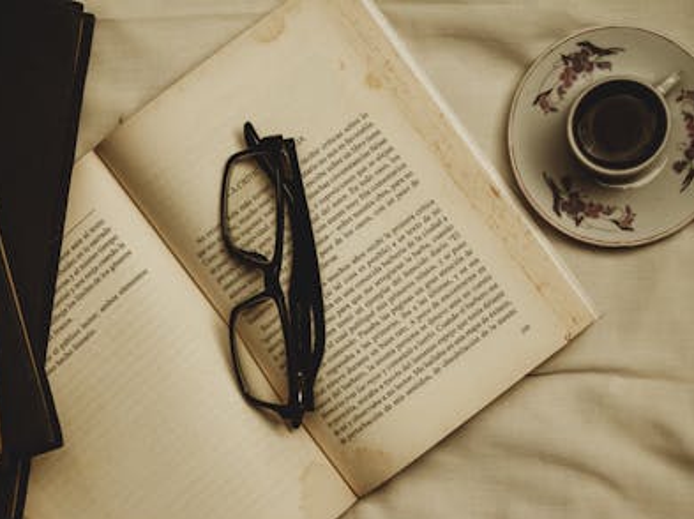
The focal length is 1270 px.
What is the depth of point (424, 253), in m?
0.637
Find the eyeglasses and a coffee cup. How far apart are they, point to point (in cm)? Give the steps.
Eyeglasses: pixel (260, 249), depth ≈ 64.0 cm
Coffee cup: pixel (620, 129), depth ≈ 62.5 cm
Difference across the image ≈ 18.7 cm
Depth difference = 64.0 - 62.5 = 1.5 cm
Distance = √(difference across the image² + depth difference²) = √(18.7² + 1.5²) = 18.8 cm
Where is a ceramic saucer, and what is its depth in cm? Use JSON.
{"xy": [574, 182], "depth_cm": 63.9}
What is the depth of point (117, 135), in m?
0.637
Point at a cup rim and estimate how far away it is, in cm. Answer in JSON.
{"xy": [617, 170], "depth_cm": 61.9}
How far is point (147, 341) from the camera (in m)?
0.637
